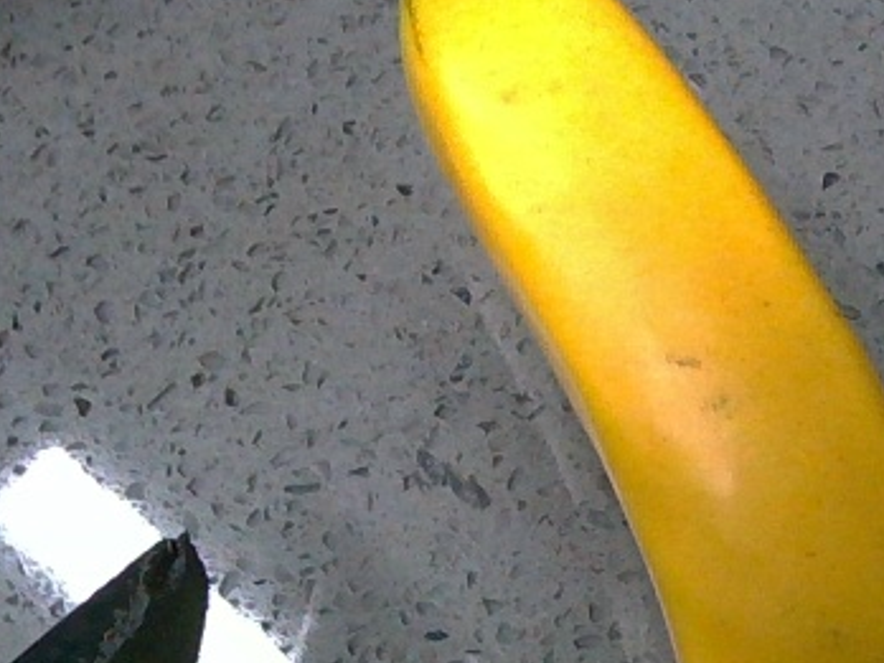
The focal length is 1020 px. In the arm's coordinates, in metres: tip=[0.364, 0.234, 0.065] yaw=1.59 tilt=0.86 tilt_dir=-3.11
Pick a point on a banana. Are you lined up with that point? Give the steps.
Banana: pixel (704, 395)
Where the gripper would land if lowered vertically: (558, 591)
Offset right in the image ~ 0.013 m
Offset up in the image ~ 0.017 m
Image right, in the arm's axes = (cos(yaw), sin(yaw)) = (cos(1.59), sin(1.59)) = (-0.019, 1.000)
Image up, in the arm's axes = (-sin(yaw), cos(yaw)) = (-1.000, -0.019)
Move = offset right * image right + offset up * image up = 0.013 * (-0.019, 1.000) + 0.017 * (-1.000, -0.019) = (-0.017, 0.013) m
Target = tip + move = (0.364, 0.234) + (-0.017, 0.013) = (0.347, 0.247) m
Distance to move = sqrt((-0.017)**2 + 0.013**2) = 0.021 m
Lined up (within 0.02 m)? 0.021 >= 0.02, so no
